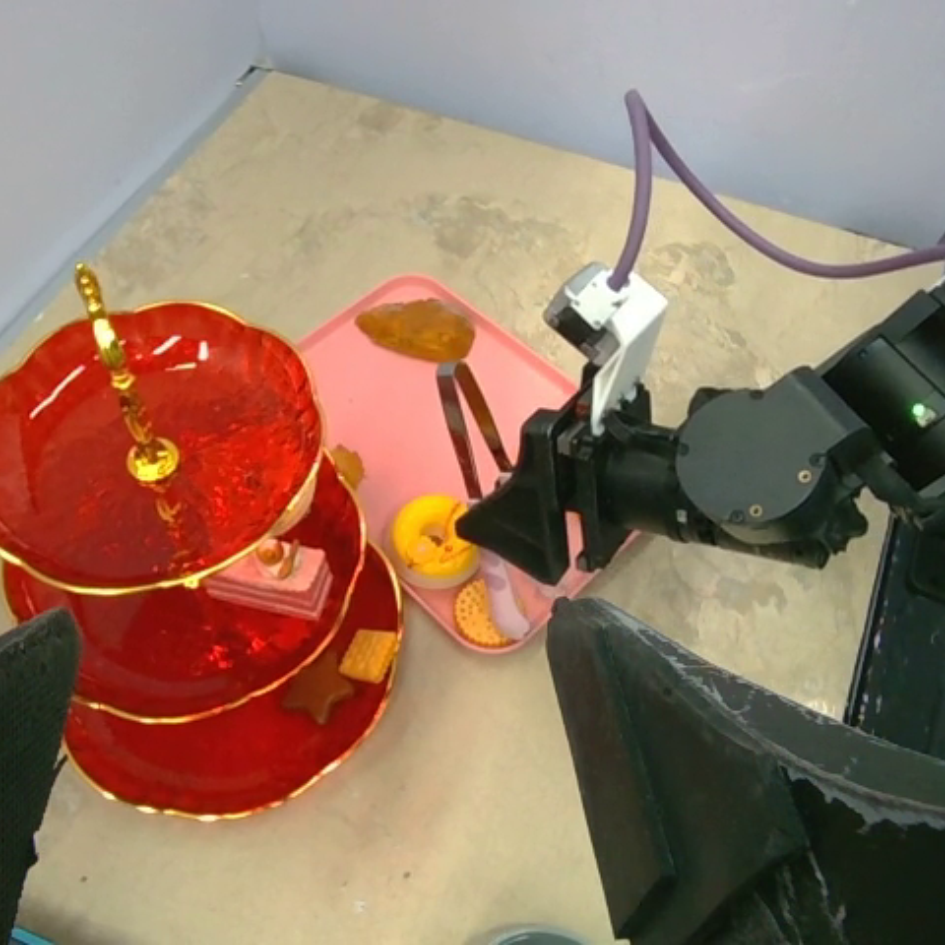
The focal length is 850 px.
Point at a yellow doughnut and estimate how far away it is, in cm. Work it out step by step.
Location: (436, 560)
Opposite edges: (420, 497), (444, 588)
Apparent size = sqrt((444 - 420)^2 + (588 - 497)^2) = 94 px
Actual size ≈ 6.7 cm
Distance from the camera = focal length * actual size / apparent size = 850 * 6.7 / 94 = 60.6 cm
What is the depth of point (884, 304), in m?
0.716
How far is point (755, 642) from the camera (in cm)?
56.4
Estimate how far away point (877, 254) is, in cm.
74.6
